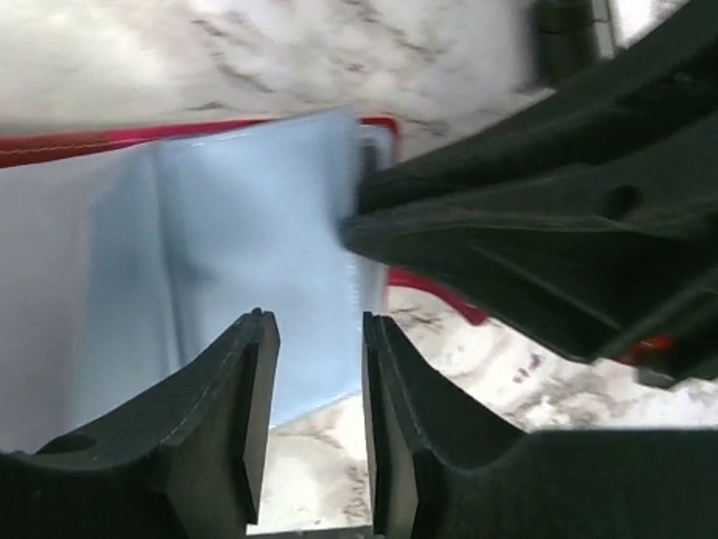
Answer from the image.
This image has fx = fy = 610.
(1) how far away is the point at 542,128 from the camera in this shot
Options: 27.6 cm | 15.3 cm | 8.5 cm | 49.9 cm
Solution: 15.3 cm
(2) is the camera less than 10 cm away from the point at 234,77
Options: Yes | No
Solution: No
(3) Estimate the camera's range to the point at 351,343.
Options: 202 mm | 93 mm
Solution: 202 mm
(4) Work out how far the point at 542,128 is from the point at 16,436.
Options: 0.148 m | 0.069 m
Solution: 0.148 m
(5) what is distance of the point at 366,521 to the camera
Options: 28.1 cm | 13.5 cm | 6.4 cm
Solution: 28.1 cm
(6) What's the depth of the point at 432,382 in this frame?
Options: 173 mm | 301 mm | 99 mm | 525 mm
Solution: 99 mm
